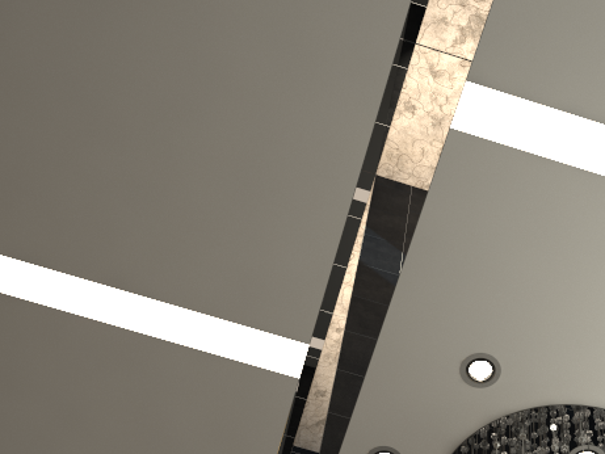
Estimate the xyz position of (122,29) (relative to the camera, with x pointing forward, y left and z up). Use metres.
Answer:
(4.85, 0.71, 0.75)

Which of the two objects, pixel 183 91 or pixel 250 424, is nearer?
pixel 183 91

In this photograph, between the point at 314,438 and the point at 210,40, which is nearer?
the point at 210,40

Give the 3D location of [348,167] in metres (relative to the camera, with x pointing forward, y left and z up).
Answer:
(4.96, -0.19, 0.24)

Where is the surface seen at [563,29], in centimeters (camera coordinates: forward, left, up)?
(461, -100, 73)

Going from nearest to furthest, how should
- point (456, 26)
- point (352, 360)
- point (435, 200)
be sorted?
point (456, 26) < point (435, 200) < point (352, 360)

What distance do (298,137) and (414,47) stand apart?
0.60 meters

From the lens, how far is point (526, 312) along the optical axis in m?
5.13

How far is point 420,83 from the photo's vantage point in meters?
4.77

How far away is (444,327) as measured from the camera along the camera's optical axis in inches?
205

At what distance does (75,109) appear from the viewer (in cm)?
502

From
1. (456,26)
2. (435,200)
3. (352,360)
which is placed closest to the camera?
(456,26)

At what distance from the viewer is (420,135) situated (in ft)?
15.9

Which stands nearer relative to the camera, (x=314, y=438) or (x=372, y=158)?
(x=372, y=158)

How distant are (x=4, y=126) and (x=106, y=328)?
1.01 meters

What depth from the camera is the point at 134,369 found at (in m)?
5.54

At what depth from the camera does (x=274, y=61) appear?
4.82 m

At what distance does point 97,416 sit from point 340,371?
128 centimetres

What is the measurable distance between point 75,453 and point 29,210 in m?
1.34

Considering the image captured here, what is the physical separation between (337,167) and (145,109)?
0.83m

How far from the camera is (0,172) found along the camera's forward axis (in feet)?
17.0

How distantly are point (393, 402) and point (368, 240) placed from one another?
85cm

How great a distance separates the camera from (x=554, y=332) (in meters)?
5.15
